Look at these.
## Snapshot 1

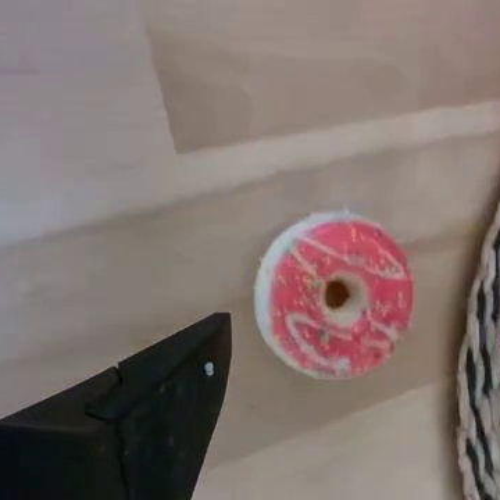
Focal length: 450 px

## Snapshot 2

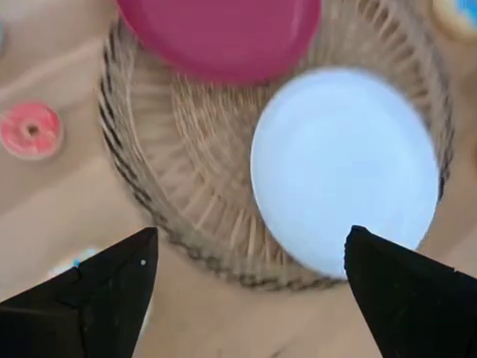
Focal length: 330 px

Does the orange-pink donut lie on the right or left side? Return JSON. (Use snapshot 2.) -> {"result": "left"}
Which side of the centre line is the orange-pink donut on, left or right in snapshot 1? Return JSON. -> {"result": "right"}
